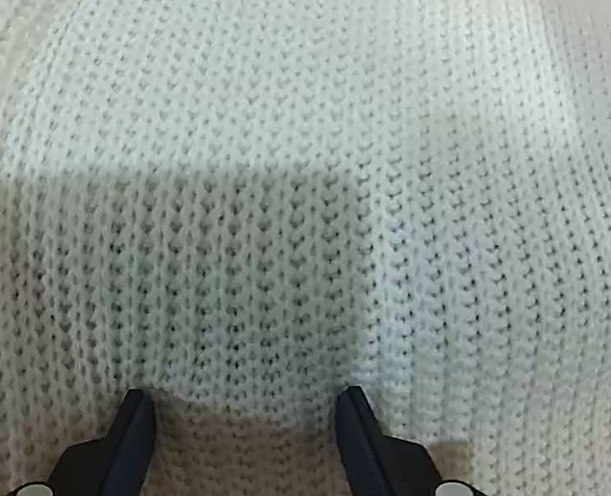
The camera depth at the point at <128, 403> is 102 millimetres.
The point at <56, 266> appears at a camera distance of 109 millimetres.
The point at <132, 303> sits 112 millimetres from the camera.
The depth of the point at <85, 256> is 111 millimetres.
The point at <534, 175> lies at roughly 132 millimetres from the camera.
The point at <71, 380> appears at a camera distance of 108 millimetres.
Taking depth into account, the point at <56, 266> and the point at <534, 175> are 127 millimetres apart.
The range from the camera to the point at <270, 460> is 113 millimetres.
